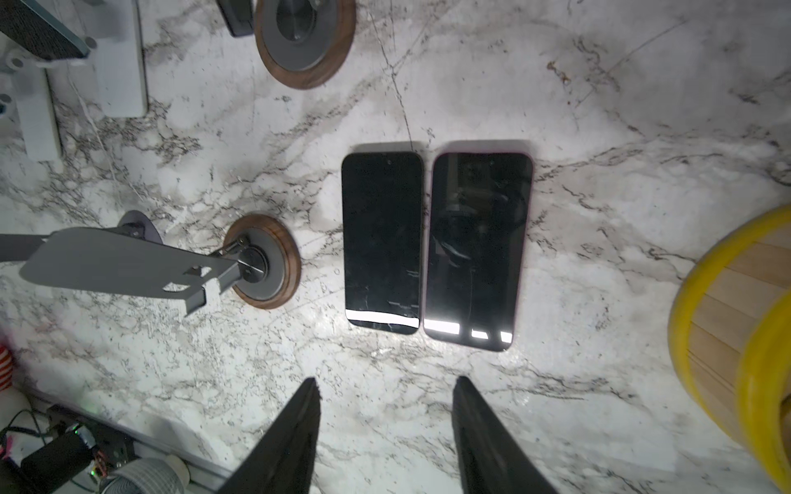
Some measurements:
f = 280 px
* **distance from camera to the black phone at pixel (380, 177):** 9.1in
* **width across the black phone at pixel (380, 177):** 2.8in
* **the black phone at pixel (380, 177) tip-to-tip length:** 5.7in
